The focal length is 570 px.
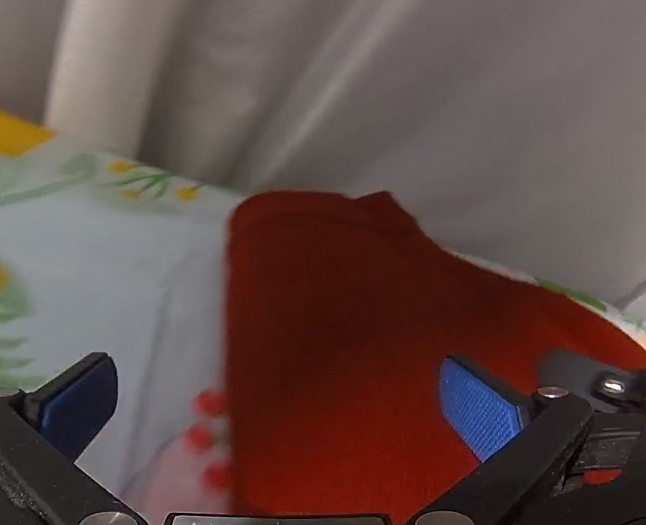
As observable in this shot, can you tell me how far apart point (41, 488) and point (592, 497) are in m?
0.075

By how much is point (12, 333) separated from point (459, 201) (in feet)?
0.967

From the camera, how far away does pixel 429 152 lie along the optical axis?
0.351m

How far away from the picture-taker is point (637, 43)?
27.8cm

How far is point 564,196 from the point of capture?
0.379 meters

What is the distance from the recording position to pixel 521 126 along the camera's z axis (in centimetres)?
33.2

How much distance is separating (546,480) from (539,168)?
0.320 m

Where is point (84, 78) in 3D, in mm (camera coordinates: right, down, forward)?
(-120, -92, 256)

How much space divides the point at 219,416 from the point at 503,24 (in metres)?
0.243

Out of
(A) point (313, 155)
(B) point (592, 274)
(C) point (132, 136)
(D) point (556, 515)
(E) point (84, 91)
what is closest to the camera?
(D) point (556, 515)

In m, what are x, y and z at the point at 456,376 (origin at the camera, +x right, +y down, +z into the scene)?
(0.032, 0.027, 0.132)

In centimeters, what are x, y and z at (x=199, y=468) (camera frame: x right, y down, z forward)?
(-4.7, 8.1, 20.7)

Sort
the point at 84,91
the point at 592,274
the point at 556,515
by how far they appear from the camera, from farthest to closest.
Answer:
the point at 592,274 → the point at 84,91 → the point at 556,515

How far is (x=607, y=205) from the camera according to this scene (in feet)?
1.255

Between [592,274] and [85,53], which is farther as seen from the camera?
[592,274]

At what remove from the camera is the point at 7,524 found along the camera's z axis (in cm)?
5.7

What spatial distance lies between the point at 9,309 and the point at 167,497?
3.96 inches

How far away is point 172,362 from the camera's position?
0.752 ft

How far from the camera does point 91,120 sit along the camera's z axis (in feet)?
0.917

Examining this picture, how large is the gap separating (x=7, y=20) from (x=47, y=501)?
28.2 centimetres

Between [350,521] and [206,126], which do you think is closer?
[350,521]

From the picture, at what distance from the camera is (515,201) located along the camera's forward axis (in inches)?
15.17

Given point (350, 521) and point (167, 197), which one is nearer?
point (350, 521)
